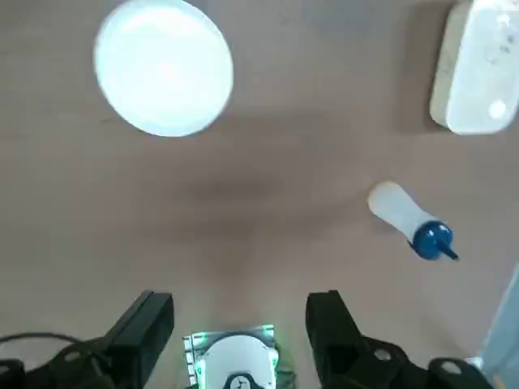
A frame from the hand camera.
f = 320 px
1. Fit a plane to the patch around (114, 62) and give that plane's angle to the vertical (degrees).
69°
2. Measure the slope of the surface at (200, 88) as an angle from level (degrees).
7°
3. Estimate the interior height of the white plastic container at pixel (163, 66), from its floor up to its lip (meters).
0.017 meters
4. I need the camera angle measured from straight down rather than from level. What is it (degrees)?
25°
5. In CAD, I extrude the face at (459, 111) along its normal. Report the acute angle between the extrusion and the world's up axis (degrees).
1°
